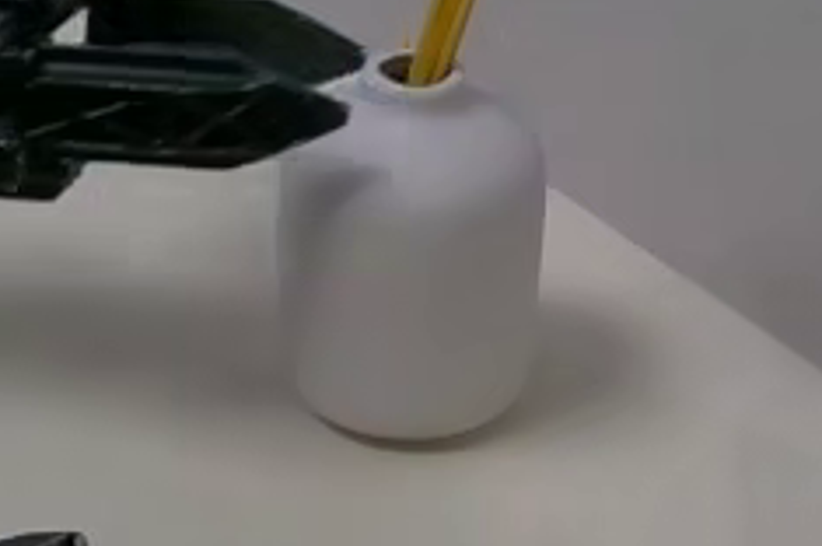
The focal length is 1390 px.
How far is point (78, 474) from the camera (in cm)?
36.8
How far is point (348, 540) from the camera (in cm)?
35.3
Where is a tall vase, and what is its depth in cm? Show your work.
Position in the image: (414, 211)
Endpoints: (412, 89), (412, 439)
Size in pixels = 439 − 89 = 350 px
Actual size ≈ 9.2 cm
Depth = focal length × actual size ÷ size in pixels = 1390 × 9.2 ÷ 350 = 36.5 cm
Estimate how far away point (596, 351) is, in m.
0.42
